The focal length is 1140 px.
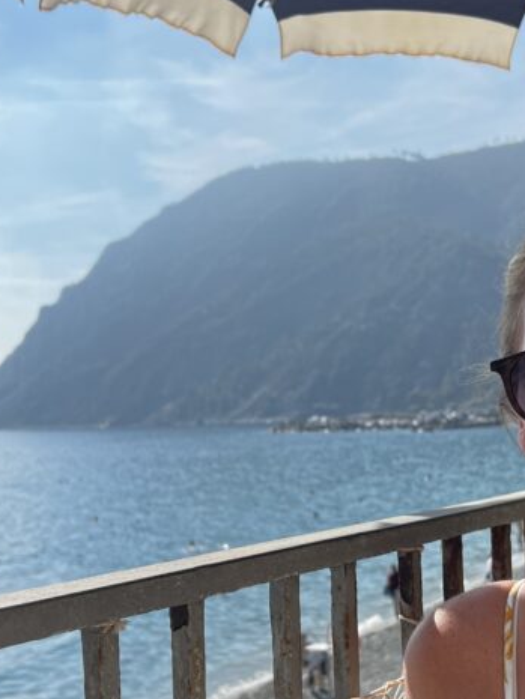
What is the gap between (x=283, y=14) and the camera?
3.61 meters

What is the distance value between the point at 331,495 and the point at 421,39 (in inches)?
2400

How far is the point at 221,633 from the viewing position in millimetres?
29402

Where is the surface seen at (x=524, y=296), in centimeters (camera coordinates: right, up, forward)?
(33, 7, 142)

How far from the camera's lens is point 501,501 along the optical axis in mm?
2505

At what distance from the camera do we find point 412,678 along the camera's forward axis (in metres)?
1.44

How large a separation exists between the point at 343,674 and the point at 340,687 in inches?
1.2

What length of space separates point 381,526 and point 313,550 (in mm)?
233

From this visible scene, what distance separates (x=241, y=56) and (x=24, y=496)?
3153 inches

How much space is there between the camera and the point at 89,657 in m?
1.65

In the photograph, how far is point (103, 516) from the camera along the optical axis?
6660cm

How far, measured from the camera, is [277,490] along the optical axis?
69.2m

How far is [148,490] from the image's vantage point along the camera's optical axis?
77391 mm

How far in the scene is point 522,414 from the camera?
4.36 ft

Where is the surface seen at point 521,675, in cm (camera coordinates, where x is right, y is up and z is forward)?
(32, -41, 137)

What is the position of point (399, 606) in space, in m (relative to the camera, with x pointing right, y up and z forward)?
(0.28, -0.53, 2.32)
